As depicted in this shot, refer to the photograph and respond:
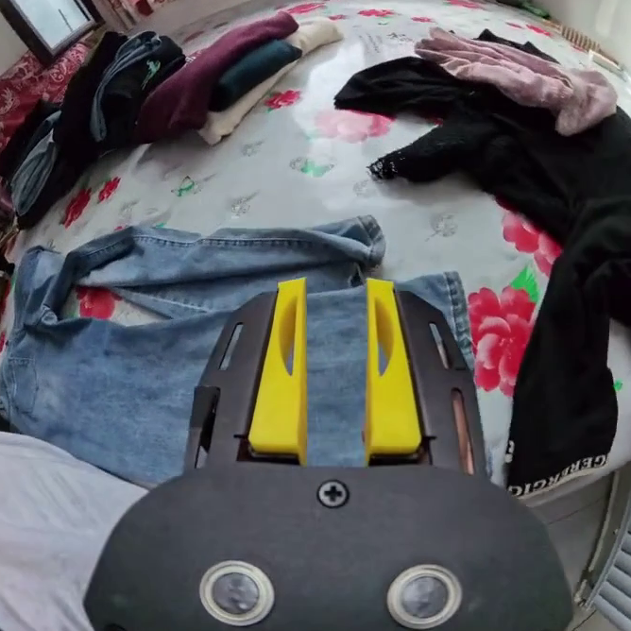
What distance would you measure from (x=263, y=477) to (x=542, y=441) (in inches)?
13.38

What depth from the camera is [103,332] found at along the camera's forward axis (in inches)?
15.85

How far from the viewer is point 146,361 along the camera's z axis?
38.4 cm

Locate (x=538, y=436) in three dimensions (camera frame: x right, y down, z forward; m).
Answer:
(0.256, 0.149, 0.224)

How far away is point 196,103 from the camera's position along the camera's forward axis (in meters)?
0.421

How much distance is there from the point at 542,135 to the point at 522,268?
0.295 meters

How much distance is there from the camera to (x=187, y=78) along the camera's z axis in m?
0.401

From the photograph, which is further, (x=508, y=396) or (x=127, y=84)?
(x=127, y=84)

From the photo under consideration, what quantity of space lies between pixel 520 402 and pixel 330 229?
0.342m

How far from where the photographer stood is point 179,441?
1.110 feet

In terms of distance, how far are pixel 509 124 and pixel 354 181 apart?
33.0 centimetres

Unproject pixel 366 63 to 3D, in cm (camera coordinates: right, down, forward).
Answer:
(13.4, -68.1, 51.0)

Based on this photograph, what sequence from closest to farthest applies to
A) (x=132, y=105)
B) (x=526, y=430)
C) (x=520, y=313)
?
(x=526, y=430) < (x=520, y=313) < (x=132, y=105)

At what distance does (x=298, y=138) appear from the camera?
45.9cm

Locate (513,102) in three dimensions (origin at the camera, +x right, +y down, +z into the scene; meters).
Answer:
(0.392, -0.409, 0.320)

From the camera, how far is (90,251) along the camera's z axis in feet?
1.449

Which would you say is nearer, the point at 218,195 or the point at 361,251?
the point at 361,251

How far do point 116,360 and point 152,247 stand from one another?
21.4 cm

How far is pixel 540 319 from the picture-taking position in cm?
27.5

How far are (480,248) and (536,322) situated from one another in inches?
5.25

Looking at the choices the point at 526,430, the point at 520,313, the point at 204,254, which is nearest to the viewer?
the point at 526,430

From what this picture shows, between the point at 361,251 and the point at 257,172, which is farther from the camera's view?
the point at 257,172

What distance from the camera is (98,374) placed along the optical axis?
0.395 meters
